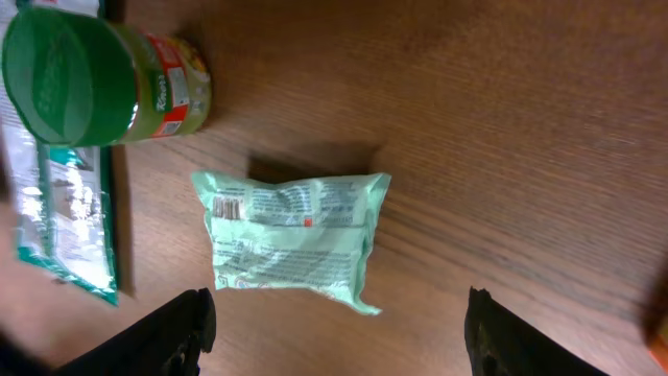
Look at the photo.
Query: Suppose a detector swapped the horizontal pixel positions of the thin green packet near (290, 229) and the green-lidded jar, with x growing rightward. Would the x-value it gives the green-lidded jar be too large or too small?
Result: too large
Query: Printed on a clear overhead transparency and flipped over, which side of the thin green packet near (290, 229) would the green-lidded jar show up on, left or right?
Result: right
